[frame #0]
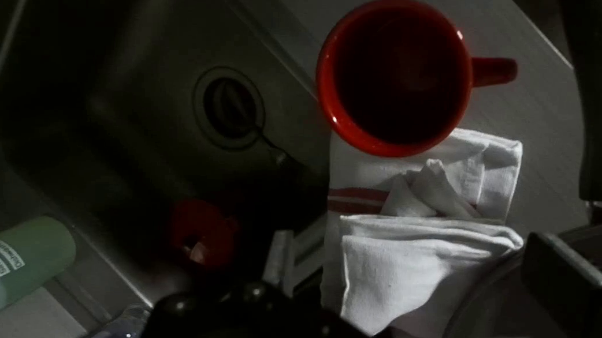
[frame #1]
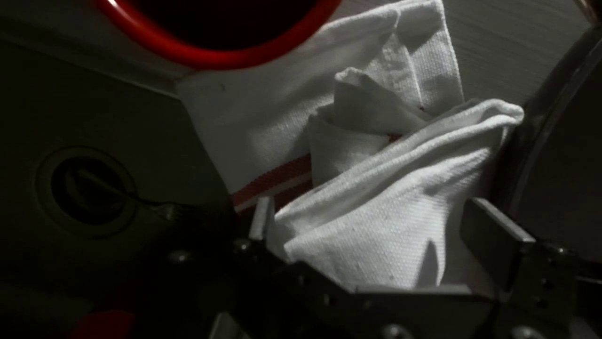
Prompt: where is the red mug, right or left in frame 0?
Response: right

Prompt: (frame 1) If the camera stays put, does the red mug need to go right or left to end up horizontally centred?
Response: right

